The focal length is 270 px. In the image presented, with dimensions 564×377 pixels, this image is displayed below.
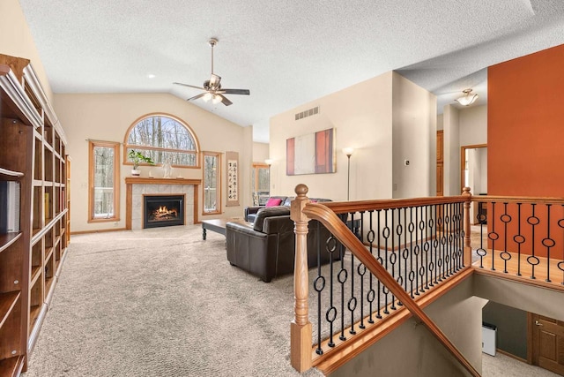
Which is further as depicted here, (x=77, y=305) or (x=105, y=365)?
(x=77, y=305)

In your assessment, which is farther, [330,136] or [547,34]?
[330,136]

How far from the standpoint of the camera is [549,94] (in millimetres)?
3613

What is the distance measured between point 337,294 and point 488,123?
147 inches

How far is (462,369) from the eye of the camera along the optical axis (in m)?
3.01

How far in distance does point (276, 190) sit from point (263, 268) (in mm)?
4519

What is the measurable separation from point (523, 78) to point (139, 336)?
18.2 feet

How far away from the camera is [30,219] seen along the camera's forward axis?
1576 mm

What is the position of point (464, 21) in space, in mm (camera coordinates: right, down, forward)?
(2176, -1982, 3197)

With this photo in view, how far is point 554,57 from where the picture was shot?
3574 millimetres

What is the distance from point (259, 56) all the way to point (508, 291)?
4878 mm

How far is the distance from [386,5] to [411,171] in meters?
2.88

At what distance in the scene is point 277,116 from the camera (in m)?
7.36

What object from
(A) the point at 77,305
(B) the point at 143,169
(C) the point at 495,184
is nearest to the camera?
(A) the point at 77,305

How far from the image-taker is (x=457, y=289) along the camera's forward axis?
303cm

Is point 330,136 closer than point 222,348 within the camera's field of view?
No

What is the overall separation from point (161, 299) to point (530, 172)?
4961mm

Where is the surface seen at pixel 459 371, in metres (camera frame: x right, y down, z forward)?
(1.95, 2.00, 2.95)

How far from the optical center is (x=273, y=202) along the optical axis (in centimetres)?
632

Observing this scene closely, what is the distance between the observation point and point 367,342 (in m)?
1.83

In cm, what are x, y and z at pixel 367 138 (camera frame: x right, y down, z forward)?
(157, -93, 498)

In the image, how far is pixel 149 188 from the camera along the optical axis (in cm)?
702

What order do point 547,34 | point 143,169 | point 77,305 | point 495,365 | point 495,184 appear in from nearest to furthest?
point 77,305 → point 547,34 → point 495,184 → point 495,365 → point 143,169
